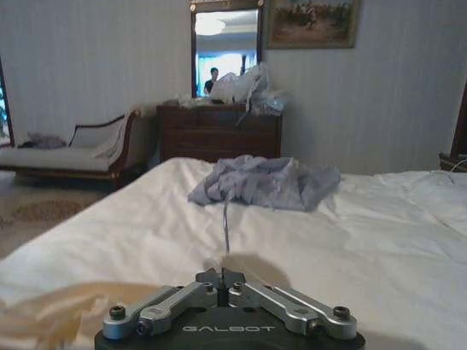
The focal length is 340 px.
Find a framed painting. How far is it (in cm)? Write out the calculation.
Position in the image: (304, 20)
Edge pixels: (269, 21), (358, 21)
Apparent span = 358 - 269 = 89 px
True span ≈ 79.8 cm
Distance = focal length * true span / apparent span = 340 * 79.8 / 89 = 304.9 cm
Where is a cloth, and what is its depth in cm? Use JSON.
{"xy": [276, 183], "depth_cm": 112.1}
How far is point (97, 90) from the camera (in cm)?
379.3
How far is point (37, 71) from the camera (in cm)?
389.2
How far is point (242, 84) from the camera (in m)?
3.05
